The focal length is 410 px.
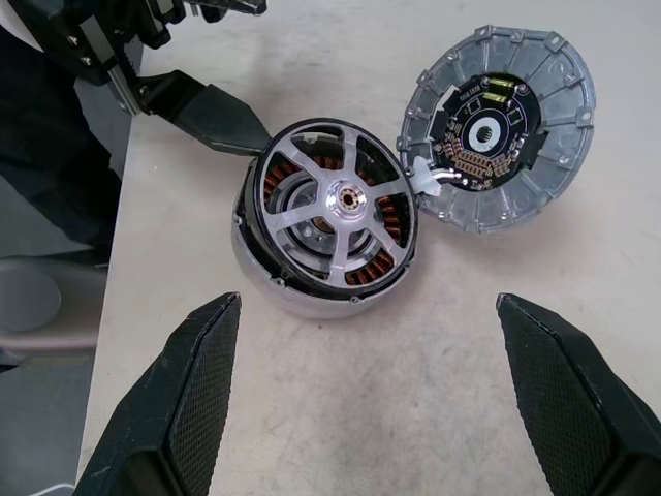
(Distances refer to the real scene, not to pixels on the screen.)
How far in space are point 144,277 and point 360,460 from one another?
0.137 metres

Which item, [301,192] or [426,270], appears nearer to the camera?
[301,192]

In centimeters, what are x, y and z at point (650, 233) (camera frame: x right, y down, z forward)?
(17.8, -0.9, 22.0)

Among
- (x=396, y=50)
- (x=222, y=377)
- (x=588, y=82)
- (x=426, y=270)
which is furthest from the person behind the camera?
(x=396, y=50)

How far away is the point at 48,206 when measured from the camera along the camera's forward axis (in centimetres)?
77.5

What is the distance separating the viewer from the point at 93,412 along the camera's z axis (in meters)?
0.174

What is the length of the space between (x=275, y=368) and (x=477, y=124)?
138mm

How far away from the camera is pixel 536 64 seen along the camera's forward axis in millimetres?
154

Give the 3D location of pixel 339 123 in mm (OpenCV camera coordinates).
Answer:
(6, -56, 182)

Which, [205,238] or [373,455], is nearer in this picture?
[373,455]

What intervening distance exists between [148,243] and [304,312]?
9.8 cm

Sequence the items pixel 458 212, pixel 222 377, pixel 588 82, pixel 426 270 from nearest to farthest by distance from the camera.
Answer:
pixel 222 377
pixel 588 82
pixel 458 212
pixel 426 270

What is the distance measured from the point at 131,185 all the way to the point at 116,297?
0.074 m

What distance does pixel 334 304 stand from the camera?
171 millimetres

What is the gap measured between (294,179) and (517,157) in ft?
0.301

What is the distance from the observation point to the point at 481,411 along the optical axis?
17.3 cm

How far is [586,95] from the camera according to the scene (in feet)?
0.472

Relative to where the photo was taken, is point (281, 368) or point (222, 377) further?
point (281, 368)

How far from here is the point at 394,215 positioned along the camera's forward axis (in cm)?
18.2

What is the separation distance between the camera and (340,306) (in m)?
0.172

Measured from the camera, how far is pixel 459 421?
0.171 meters

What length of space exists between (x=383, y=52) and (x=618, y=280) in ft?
0.731

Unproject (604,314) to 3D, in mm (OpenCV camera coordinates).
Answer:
(136, 32, 195)
